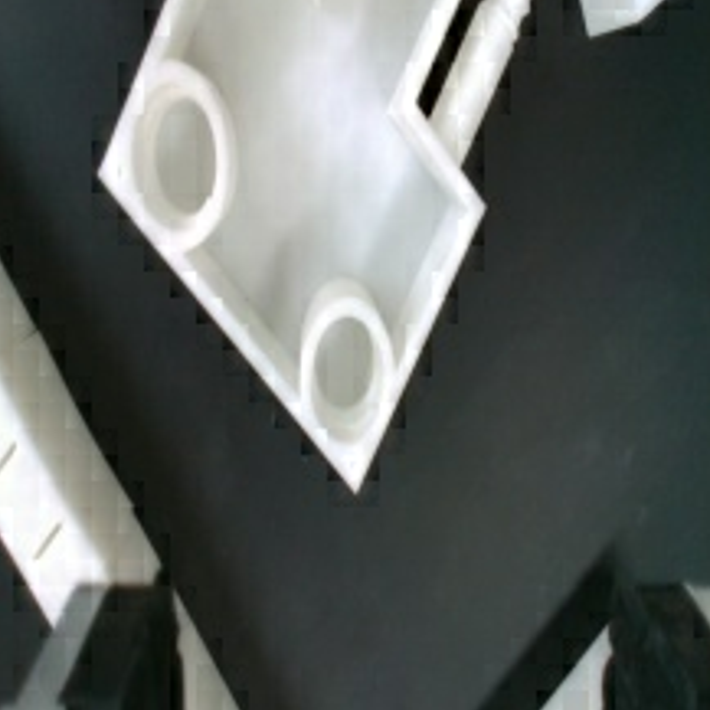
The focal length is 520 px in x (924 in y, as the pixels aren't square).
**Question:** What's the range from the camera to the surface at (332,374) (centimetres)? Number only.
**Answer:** 20.0

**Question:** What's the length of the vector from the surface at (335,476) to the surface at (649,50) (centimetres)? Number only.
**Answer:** 15.3

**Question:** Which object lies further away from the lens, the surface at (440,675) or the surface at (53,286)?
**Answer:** surface at (440,675)

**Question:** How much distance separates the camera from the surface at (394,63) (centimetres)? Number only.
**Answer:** 18.7

